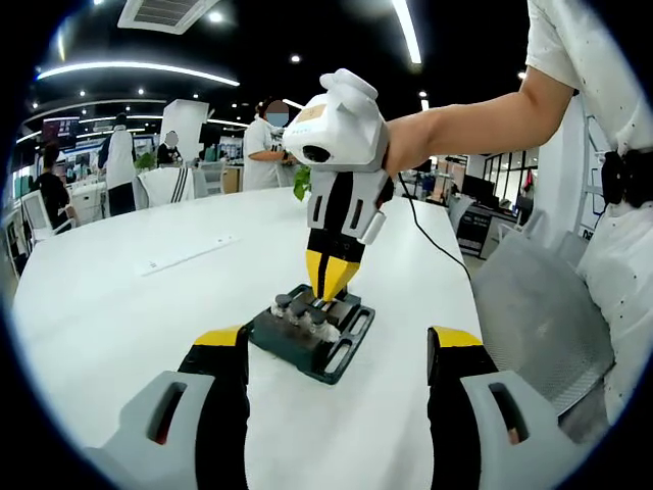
depth from camera for the surface at [166, 283]
A) 0.07 m
B) 0.31 m
C) 0.15 m
B) 0.31 m
Who's farther from the camera here, the surface at [380, 259] or the surface at [309, 114]?
A) the surface at [309, 114]
B) the surface at [380, 259]
B) the surface at [380, 259]
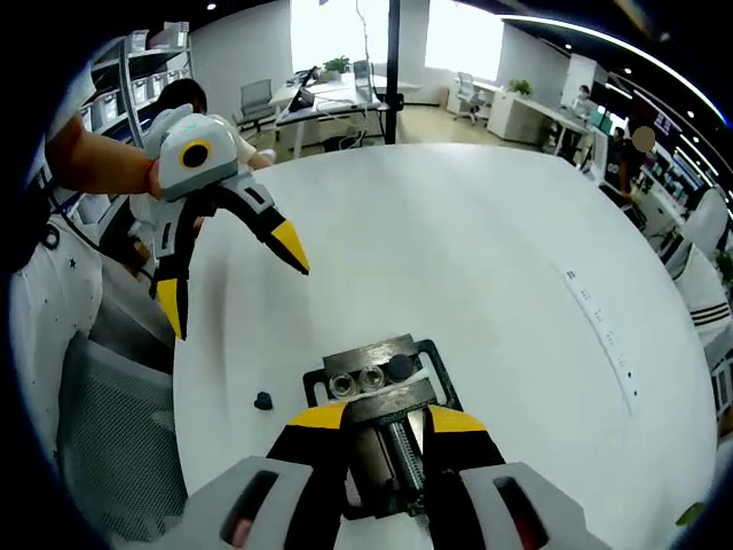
depth from camera for the surface at [365, 279]
A) 0.50 m
B) 0.10 m
C) 0.29 m
D) 0.18 m
C) 0.29 m
Who's farther from the camera here, the surface at [420, 311] or the surface at [310, 142]?
A) the surface at [310, 142]
B) the surface at [420, 311]
A) the surface at [310, 142]
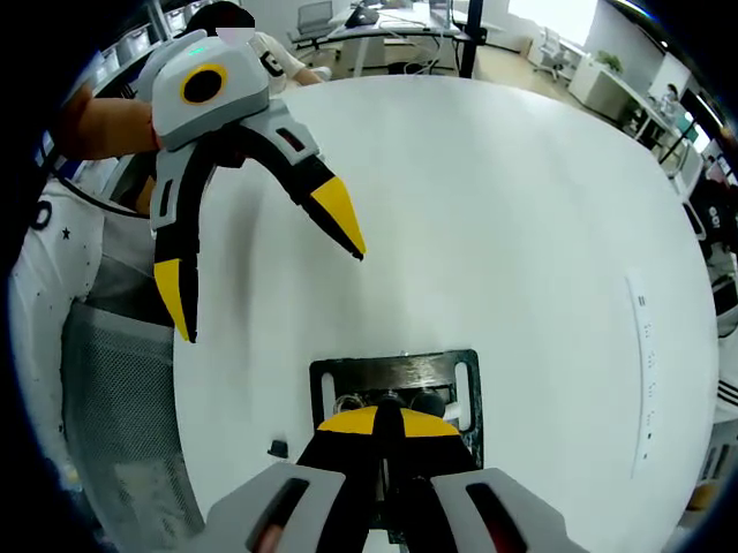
depth from camera for the surface at [234, 304]
A) 0.21 m
B) 0.14 m
A) 0.21 m
Who's farther from the camera here, the surface at [251, 393] or the surface at [501, 134]?
A) the surface at [251, 393]
B) the surface at [501, 134]
B) the surface at [501, 134]
